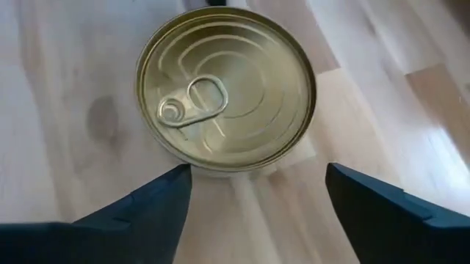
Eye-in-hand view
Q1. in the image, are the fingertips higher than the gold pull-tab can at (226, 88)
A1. No.

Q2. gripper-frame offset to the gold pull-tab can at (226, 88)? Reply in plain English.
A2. Go 17 mm to the left, 34 mm up and 23 mm forward.

